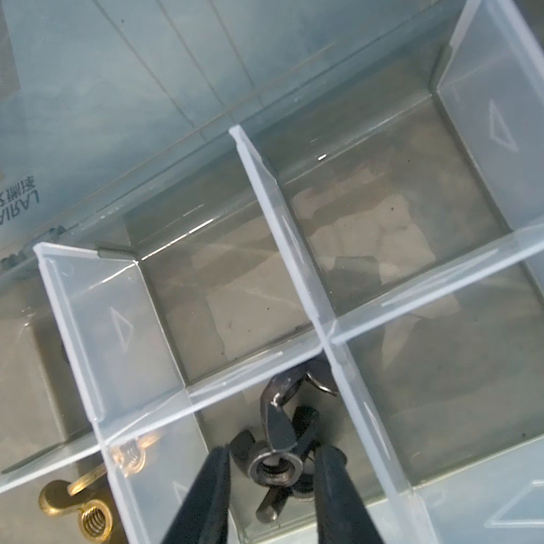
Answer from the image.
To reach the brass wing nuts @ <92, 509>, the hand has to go left.
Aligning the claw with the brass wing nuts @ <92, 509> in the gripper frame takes 8 centimeters left and 7 centimeters down.
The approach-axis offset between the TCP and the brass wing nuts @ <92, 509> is 3 centimeters.
